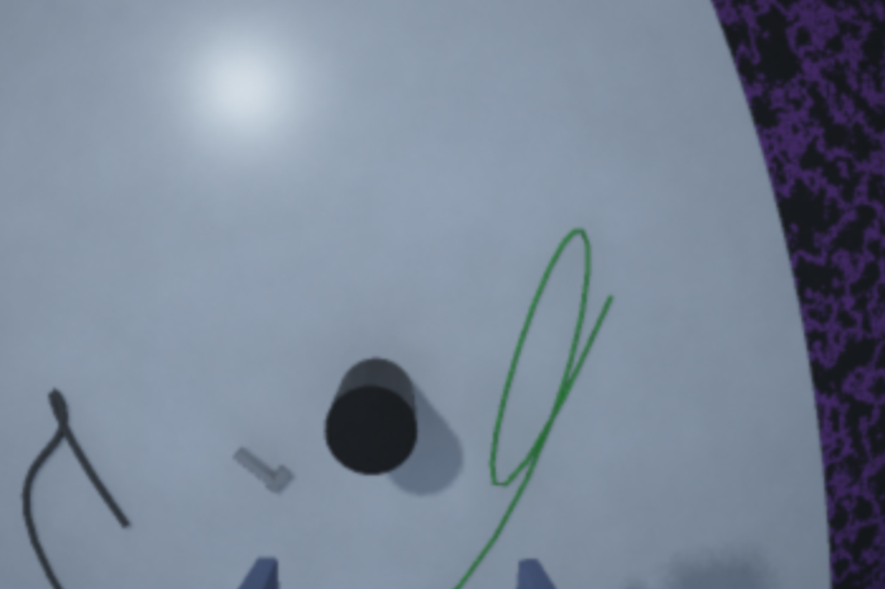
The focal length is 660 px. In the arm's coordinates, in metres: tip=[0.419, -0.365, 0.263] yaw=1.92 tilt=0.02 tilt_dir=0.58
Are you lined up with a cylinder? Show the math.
Cylinder: at (372, 418)
Where the gripper would land: (397, 396)
Gap right in the image ~ -0.011 m
Gap up in the image ~ -0.011 m
Image right, in the arm's axes = (cos(yaw), sin(yaw)) = (cos(1.92), sin(1.92)) = (-0.342, 0.940)
Image up, in the arm's axes = (-sin(yaw), cos(yaw)) = (-0.940, -0.342)
Move = gap right * image right + gap up * image up = -0.011 * (-0.342, 0.940) + (-0.011) * (-0.940, -0.342) = (0.014, -0.007) m
Goal = tip + move = (0.419, -0.365) + (0.014, -0.007) = (0.433, -0.372) m
Length of the move = sqrt(0.014**2 + (-0.007)**2) = 0.016 m
Lined up (within 0.02 m)? 0.016 < 0.02, so yes
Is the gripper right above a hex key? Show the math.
Hex key: at (264, 471)
Where the gripper would land: (397, 396)
Gap right in the image ~ -0.078 m
Gap up in the image ~ -0.063 m
Image right, in the arm's axes = (cos(yaw), sin(yaw)) = (cos(1.92), sin(1.92)) = (-0.342, 0.940)
Image up, in the arm's axes = (-sin(yaw), cos(yaw)) = (-0.940, -0.342)
Move = gap right * image right + gap up * image up = -0.078 * (-0.342, 0.940) + (-0.063) * (-0.940, -0.342) = (0.086, -0.052) m
Goal = tip + move = (0.419, -0.365) + (0.086, -0.052) = (0.505, -0.417) m
Length of the move = sqrt(0.086**2 + (-0.052)**2) = 0.100 m
Lined up (within 0.02 m)? 0.100 >= 0.02, so no
